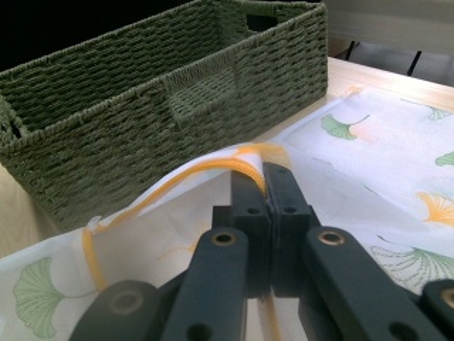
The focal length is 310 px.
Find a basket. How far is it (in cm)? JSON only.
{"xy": [173, 88], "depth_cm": 30.1}
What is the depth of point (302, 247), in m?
0.080
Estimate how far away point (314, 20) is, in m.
0.366
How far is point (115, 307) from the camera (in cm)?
5.3
